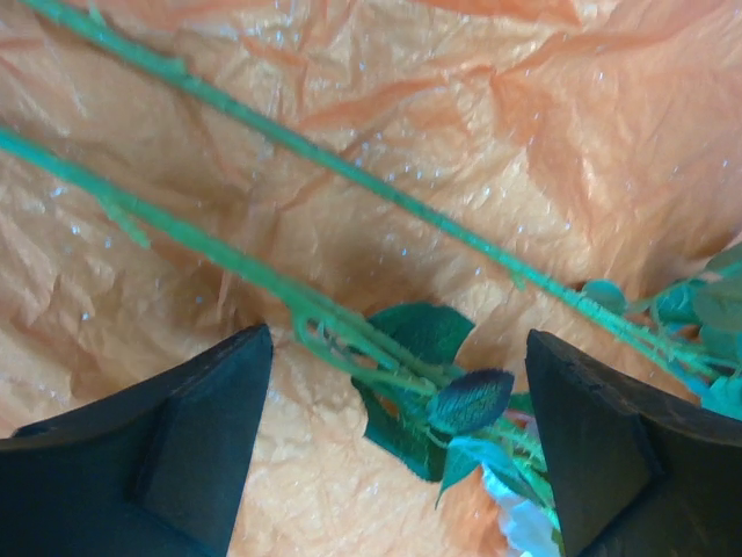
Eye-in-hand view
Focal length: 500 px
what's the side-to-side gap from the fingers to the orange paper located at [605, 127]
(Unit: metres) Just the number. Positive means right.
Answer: +0.077
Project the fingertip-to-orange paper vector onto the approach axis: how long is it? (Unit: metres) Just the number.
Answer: 0.079
